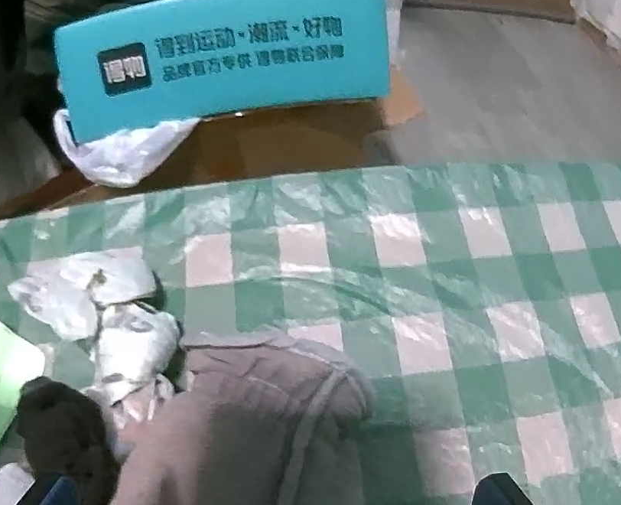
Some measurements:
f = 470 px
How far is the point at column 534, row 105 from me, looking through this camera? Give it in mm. 1057 mm.
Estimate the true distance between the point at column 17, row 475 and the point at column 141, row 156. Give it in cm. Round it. 37 cm.
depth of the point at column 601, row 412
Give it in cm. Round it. 22 cm.
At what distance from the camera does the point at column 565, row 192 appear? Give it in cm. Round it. 31 cm.
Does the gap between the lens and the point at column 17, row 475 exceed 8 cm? Yes.
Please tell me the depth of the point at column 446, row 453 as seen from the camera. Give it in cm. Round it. 22 cm.
